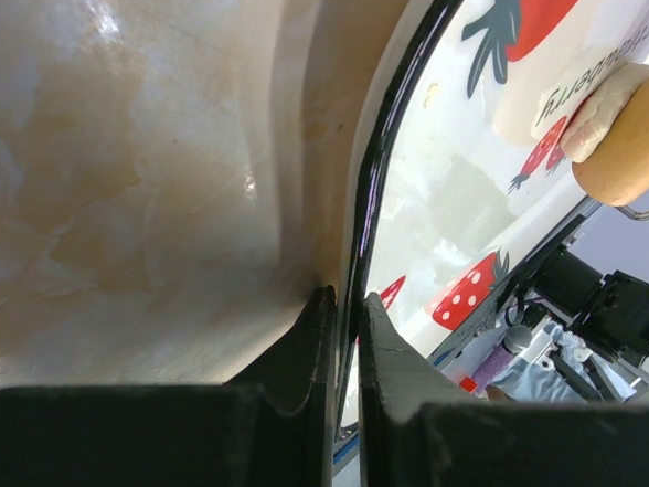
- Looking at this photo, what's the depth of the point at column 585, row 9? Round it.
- About 15 cm.
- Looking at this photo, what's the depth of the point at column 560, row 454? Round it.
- About 3 cm.
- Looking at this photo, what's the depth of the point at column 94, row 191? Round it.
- About 7 cm.
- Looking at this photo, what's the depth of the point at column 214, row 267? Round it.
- About 10 cm.
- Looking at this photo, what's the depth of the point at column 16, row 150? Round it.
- About 6 cm.
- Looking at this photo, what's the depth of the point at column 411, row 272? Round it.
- About 20 cm.
